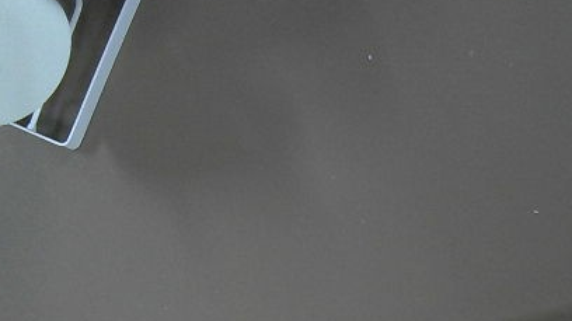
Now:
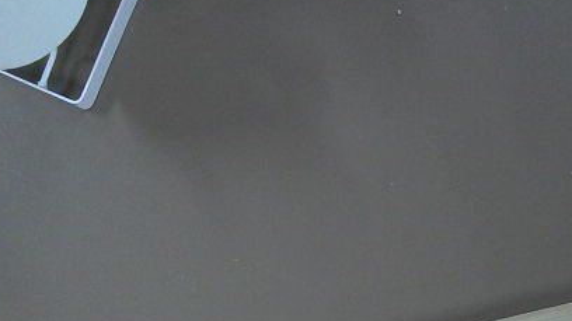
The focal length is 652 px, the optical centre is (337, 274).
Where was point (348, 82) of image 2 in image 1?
[322, 123]
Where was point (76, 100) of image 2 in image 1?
[63, 142]
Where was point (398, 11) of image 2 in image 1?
[370, 55]
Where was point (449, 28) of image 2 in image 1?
[418, 72]
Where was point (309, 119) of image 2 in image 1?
[284, 159]
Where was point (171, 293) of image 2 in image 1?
out of view
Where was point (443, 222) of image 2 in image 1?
[412, 257]
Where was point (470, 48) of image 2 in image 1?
[438, 91]
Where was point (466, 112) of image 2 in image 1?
[434, 153]
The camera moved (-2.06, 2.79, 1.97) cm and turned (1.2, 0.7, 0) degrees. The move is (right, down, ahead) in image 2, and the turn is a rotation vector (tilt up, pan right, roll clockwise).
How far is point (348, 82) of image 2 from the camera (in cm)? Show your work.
Match in image 1: (322, 123)
Lens distortion: small
Without the rotation = (322, 123) rotated by (-1.2, -0.7, 0) degrees = (314, 137)
Disparity in y = 137 − 82 = 55 px
Pixels from centre = 137 − 274 = -137 px
Depth = (focal length × move down − pixels from centre × move ahead) / disparity = (652 × 2.79 − (-137) × 1.97) / 55 = (1819.08 − (-269.89)) / 55 = 2088.97 / 55 = 38.0 cm
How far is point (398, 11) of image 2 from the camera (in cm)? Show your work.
Match in image 1: (370, 55)
Lens distortion: small
Without the rotation = (370, 55) rotated by (-1.2, -0.7, 0) degrees = (362, 70)
Disparity in y = 70 − 11 = 59 px
Pixels from centre = 70 − 274 = -204 px
Depth = (focal length × move down − pixels from centre × move ahead) / disparity = (652 × 2.79 − (-204) × 1.97) / 59 = (1819.08 − (-401.88)) / 59 = 2220.96 / 59 = 37.6 cm
